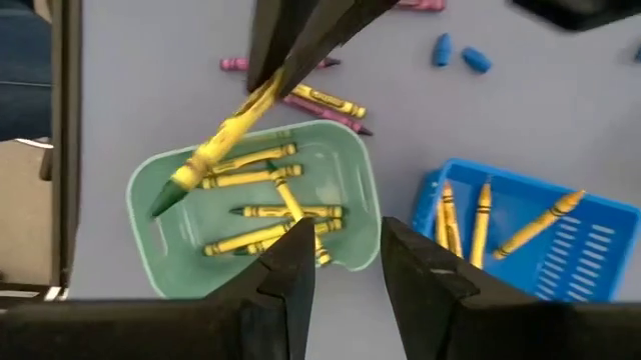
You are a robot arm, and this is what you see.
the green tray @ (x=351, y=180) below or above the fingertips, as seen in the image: above
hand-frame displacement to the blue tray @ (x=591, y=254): 7.9 inches right; 3.5 inches down; 4.7 inches forward
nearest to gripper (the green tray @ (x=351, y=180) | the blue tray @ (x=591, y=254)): green tray
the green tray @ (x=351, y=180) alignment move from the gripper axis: 0.5 inches right; 1.5 inches down
